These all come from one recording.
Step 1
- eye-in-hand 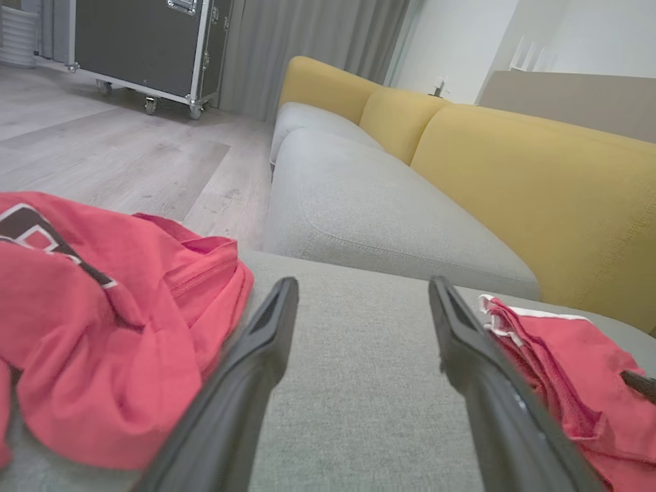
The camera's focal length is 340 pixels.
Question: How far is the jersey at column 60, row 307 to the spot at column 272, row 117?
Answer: approx 11.4 ft

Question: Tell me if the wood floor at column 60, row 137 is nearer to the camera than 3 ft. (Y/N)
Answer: N

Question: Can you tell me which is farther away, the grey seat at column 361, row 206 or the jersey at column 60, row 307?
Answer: My answer is the grey seat.

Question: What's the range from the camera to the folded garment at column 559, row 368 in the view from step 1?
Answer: Roughly 0.7 ft from the viewpoint.

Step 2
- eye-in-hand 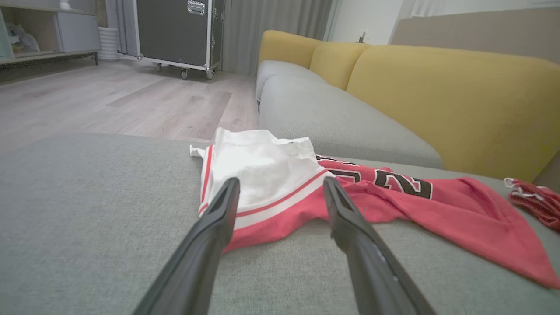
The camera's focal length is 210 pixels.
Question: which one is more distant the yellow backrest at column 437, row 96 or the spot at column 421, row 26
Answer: That would be the spot at column 421, row 26.

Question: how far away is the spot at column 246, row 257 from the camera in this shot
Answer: Looks like 0.6 ft.

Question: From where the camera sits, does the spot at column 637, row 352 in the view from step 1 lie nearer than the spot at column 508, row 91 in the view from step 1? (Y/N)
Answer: Y

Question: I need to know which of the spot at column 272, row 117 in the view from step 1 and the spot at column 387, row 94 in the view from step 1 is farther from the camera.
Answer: The spot at column 272, row 117 in the view from step 1 is the more distant one.

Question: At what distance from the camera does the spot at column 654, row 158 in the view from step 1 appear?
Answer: About 1.9 ft from the camera.

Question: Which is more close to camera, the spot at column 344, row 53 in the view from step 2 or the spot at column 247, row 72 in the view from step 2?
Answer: The spot at column 344, row 53 in the view from step 2 is nearer the lens.

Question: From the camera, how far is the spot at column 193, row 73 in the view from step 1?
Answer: It's roughly 7.2 ft from the lens.

